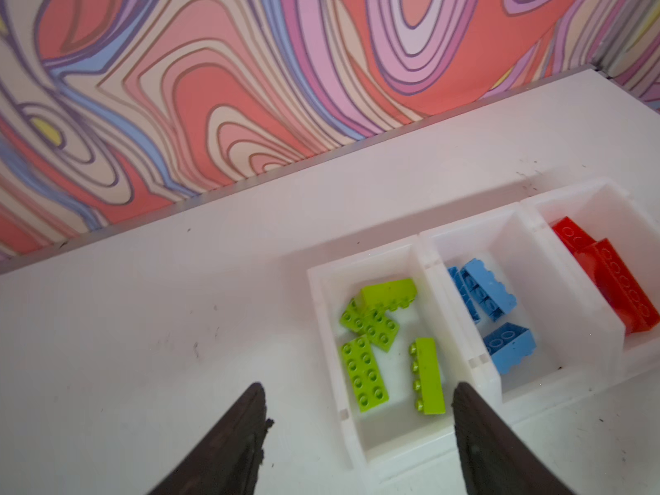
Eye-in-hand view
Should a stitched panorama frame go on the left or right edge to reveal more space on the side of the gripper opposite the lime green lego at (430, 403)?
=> left
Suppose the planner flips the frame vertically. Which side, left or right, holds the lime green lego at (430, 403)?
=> right
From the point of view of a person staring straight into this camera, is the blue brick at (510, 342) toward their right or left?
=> left
